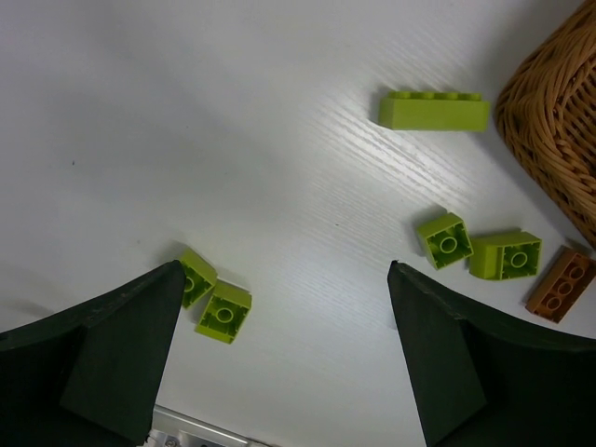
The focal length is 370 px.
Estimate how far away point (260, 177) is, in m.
0.26
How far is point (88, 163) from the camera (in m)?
0.25
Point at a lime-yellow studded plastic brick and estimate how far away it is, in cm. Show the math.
Pixel: (406, 111)
Edge pixels: (380, 110), (489, 112)
Size in pixels = √((489 − 380)² + (112 − 110)²) = 109 px
Physical size ≈ 6.8 cm
Distance from the camera = focal length × physical size ÷ size in pixels = 370 × 6.8 ÷ 109 = 23.1 cm
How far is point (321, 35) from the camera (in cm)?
23.4
